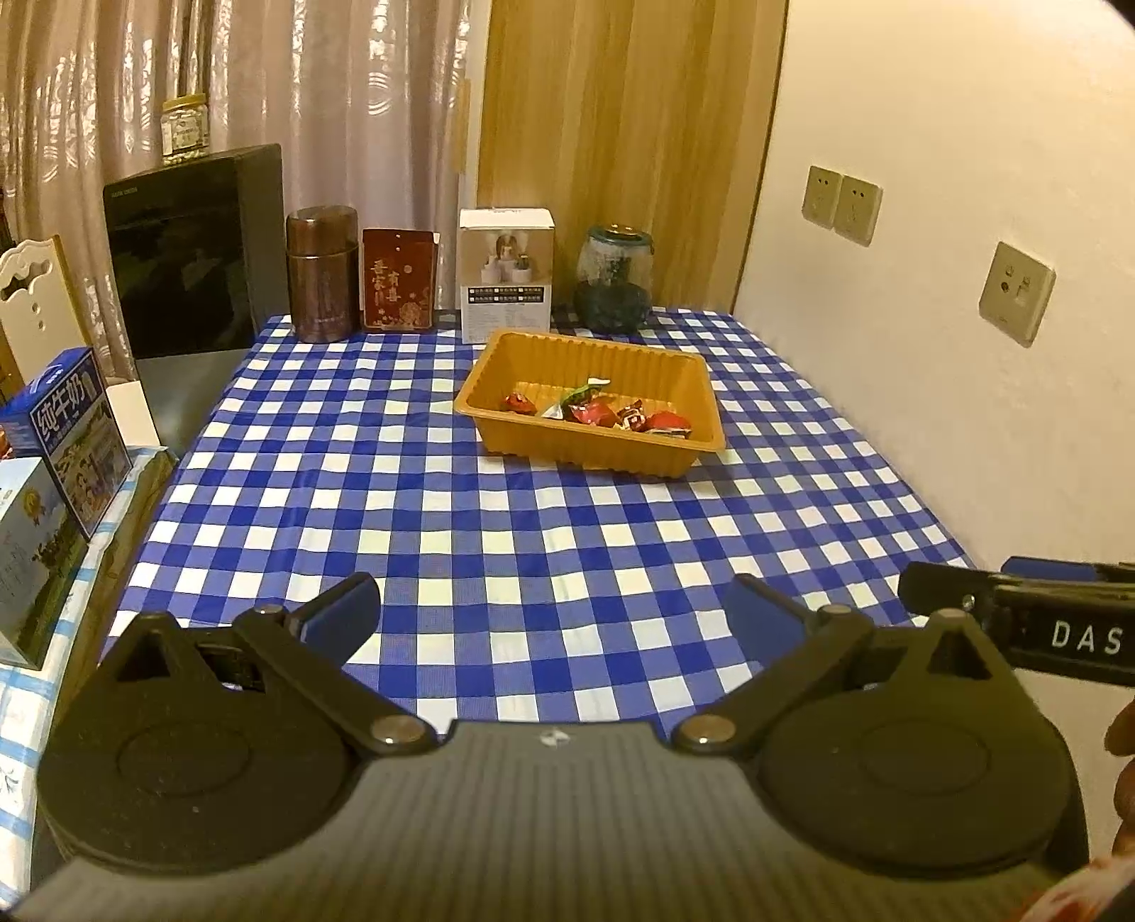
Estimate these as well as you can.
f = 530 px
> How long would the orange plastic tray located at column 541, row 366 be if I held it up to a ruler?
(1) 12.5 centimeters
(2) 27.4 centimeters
(2)
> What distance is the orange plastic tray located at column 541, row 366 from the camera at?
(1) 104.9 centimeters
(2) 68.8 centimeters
(2)
